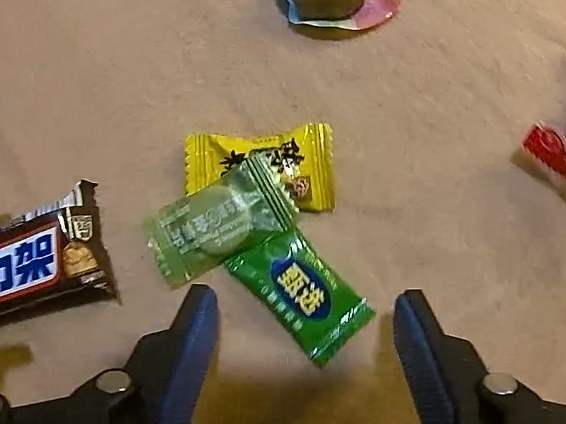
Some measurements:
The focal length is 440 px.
Q: Reading the photo row by row from the bottom, which of the green candy located at (312, 301) or the yellow candy located at (300, 156) would you reach first?
A: The green candy
Q: In a y-up frame laid over the photo, is the y component of the offset vector from the green candy located at (312, 301) toward the yellow candy located at (300, 156) negative or positive?
A: Positive
